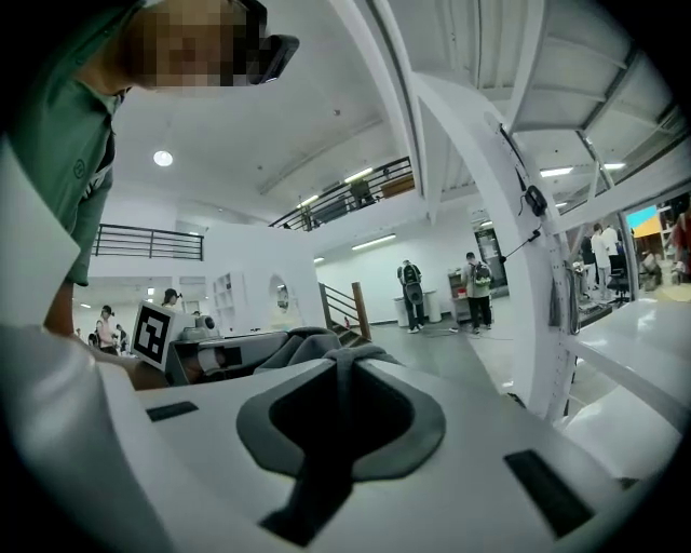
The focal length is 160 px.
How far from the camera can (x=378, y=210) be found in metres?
3.289

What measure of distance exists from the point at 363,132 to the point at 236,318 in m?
6.161

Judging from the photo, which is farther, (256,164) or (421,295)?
(256,164)

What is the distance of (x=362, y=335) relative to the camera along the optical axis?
11.286ft

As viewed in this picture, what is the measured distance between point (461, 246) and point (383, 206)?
2.208 m

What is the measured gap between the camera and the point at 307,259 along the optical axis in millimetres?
2191

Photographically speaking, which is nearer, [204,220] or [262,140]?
[262,140]

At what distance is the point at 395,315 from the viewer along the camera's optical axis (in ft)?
13.839

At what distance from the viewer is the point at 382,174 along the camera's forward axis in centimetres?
347.0

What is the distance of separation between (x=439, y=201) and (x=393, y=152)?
14.164ft

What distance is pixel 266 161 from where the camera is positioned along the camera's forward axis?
4469 mm

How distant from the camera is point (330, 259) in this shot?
5.012 metres

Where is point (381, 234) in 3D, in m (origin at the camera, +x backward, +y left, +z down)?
(-4.301, -0.957, -1.224)

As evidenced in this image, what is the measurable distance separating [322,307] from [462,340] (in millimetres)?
2228

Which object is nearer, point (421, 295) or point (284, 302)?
point (284, 302)

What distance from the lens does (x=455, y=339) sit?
7.534ft

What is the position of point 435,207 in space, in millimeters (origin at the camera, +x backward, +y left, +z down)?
(-2836, -1758, -1420)

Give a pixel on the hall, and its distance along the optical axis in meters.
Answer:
[476, 286], 2.661 meters
